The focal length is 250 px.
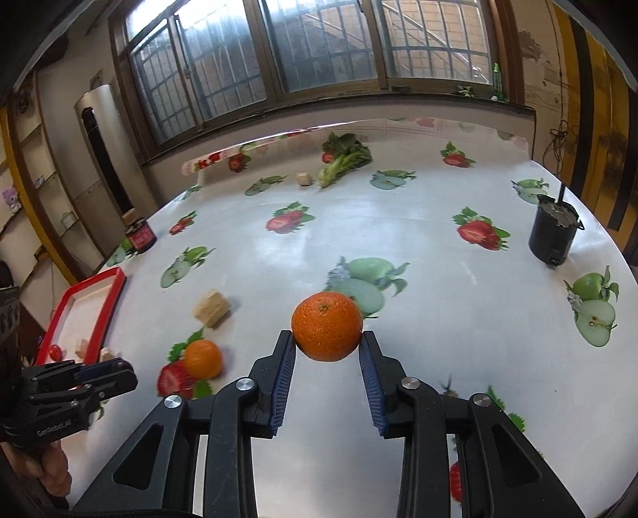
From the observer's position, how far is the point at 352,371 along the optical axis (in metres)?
0.175

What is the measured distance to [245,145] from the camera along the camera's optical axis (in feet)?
1.610

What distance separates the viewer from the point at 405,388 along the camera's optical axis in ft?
0.236

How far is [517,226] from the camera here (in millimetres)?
252

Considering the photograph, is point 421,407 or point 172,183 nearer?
point 421,407

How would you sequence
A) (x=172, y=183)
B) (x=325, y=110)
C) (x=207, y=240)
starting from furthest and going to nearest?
1. (x=172, y=183)
2. (x=325, y=110)
3. (x=207, y=240)

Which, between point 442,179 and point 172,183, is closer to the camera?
point 442,179

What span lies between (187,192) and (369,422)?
0.698m

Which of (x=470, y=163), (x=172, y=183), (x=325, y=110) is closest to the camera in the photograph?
(x=470, y=163)

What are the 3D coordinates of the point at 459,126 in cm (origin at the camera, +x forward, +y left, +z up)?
(40.5, -29.2, 32.3)

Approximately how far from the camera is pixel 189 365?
0.578ft

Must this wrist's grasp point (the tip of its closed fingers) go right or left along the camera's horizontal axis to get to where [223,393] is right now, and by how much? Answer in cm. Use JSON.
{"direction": "left", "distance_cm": 3.4}

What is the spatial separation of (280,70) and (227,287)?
1.453 m

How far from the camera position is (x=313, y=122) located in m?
1.143

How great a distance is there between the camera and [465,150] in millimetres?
428

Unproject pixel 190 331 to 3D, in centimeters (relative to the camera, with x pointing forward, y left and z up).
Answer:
(23.3, 14.7, -6.2)

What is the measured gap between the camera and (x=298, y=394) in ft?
0.553

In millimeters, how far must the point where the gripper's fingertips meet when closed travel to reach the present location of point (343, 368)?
62

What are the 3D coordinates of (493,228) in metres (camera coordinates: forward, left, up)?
(0.258, -0.216, 0.059)

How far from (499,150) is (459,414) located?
1.925 ft

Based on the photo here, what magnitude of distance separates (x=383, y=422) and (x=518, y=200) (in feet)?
1.332

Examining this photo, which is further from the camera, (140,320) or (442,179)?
(442,179)

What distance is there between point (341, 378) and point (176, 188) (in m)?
2.168

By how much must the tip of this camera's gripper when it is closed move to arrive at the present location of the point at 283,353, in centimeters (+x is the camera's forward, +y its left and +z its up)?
(-3.3, 1.8, 0.4)

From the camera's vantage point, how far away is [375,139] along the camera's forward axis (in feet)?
1.546

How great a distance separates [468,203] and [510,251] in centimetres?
11.2

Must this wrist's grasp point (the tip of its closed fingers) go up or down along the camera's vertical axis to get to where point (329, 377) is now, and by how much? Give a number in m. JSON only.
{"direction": "down", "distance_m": 0.042}
